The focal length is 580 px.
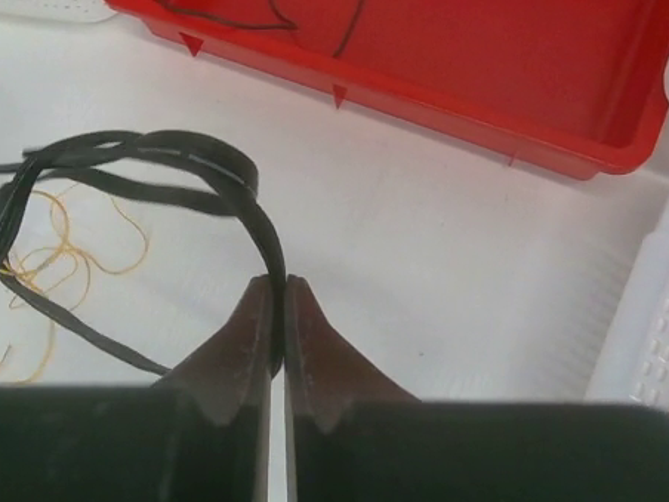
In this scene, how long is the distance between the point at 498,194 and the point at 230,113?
23.6 cm

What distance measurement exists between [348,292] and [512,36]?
0.833ft

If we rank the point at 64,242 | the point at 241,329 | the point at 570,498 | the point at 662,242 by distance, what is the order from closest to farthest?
the point at 570,498 → the point at 241,329 → the point at 662,242 → the point at 64,242

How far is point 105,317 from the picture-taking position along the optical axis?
1.534 ft

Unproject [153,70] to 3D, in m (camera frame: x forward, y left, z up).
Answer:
(0.521, 0.170, 0.169)

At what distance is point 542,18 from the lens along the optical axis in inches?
19.25

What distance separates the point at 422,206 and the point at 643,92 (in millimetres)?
168

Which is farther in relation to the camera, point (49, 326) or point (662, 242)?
point (49, 326)

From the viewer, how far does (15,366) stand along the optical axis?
46.6cm

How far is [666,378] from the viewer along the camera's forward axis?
41.3 centimetres

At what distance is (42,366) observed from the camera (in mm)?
463

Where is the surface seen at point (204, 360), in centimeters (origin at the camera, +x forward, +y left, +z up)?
(9.0, 2.0, -1.7)

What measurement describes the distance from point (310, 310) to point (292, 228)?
1.162ft

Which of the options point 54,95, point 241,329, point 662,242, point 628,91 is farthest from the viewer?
point 54,95

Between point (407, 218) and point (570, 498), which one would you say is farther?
point (407, 218)

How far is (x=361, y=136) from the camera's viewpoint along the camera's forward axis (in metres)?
0.483

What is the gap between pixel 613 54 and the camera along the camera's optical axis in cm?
47.5

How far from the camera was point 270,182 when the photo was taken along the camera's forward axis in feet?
1.579

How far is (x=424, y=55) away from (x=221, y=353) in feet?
1.466

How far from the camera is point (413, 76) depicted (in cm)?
48.6

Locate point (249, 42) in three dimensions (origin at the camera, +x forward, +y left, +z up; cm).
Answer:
(43.3, 6.5, 16.0)

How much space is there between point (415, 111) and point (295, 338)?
1.229 ft

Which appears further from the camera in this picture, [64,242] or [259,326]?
[64,242]
